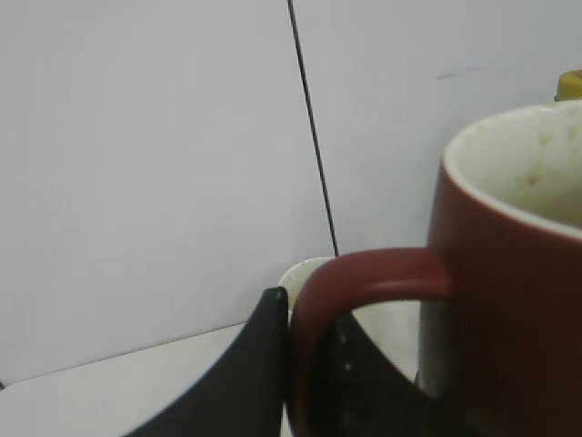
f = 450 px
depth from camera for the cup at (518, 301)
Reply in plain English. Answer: I'd estimate 0.067 metres.
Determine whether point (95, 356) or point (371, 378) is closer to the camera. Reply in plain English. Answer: Looks like point (371, 378).
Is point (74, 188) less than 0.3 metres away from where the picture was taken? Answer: No
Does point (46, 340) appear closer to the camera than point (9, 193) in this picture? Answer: No
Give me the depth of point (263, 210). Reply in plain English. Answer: Around 0.441 metres.
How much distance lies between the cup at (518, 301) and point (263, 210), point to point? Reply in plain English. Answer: Looks like 0.378 metres.
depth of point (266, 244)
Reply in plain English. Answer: 0.460 metres, roughly.
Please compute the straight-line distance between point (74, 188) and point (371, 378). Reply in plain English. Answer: ~0.386 metres
